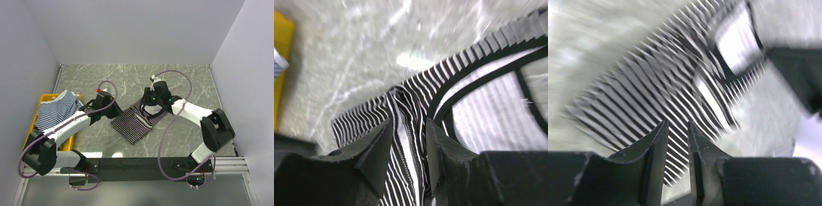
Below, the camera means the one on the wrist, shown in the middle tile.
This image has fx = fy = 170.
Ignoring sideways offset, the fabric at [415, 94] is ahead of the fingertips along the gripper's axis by 9.5 cm.
